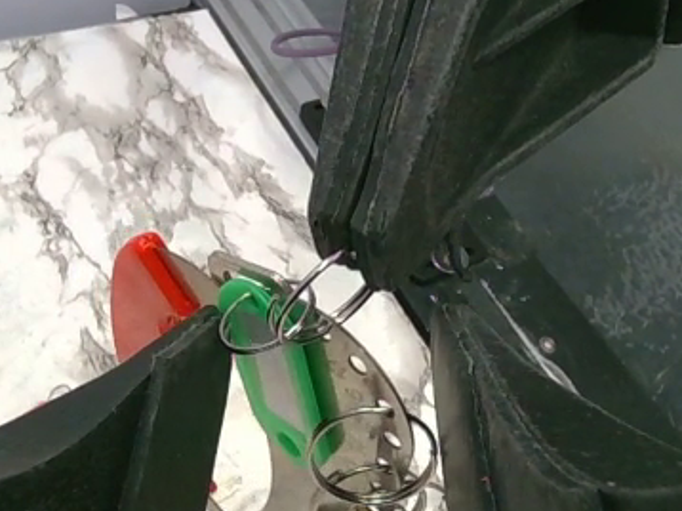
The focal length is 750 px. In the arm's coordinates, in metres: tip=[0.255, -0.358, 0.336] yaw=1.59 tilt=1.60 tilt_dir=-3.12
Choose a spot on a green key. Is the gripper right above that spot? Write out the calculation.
Green key: at (288, 380)
Spot straight below the gripper: (329, 320)
Offset right in the image ≈ -0.006 m
Offset up in the image ≈ -0.003 m
Image right, in the arm's axes = (cos(yaw), sin(yaw)) = (cos(1.59), sin(1.59)) = (-0.019, 1.000)
Image up, in the arm's axes = (-sin(yaw), cos(yaw)) = (-1.000, -0.019)
Move = offset right · image right + offset up · image up = -0.006 · (-0.019, 1.000) + (-0.003) · (-1.000, -0.019) = (0.003, -0.006) m
Goal = tip + move = (0.255, -0.358) + (0.003, -0.006) = (0.258, -0.364) m
Length of the move = √(0.003² + (-0.006)²) = 0.007 m
Lined up (within 0.02 m)? 0.007 < 0.02, so yes
